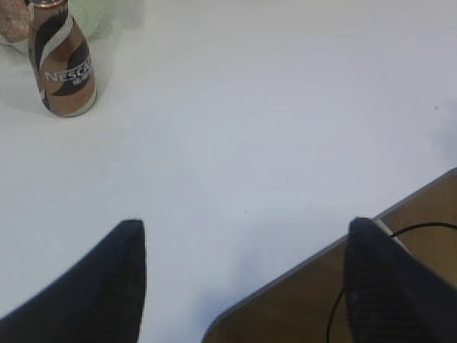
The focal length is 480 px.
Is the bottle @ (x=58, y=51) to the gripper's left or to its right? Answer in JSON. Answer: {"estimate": "left"}
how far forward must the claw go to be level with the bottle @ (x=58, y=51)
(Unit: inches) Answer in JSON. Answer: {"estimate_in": 13.5}
